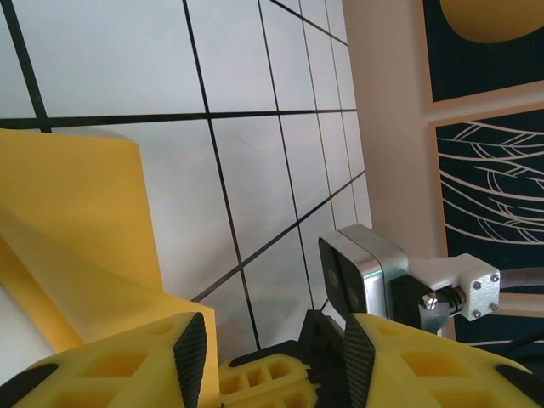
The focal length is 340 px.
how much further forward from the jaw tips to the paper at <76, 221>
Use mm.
45 millimetres
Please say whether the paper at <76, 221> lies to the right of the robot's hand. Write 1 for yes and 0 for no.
0
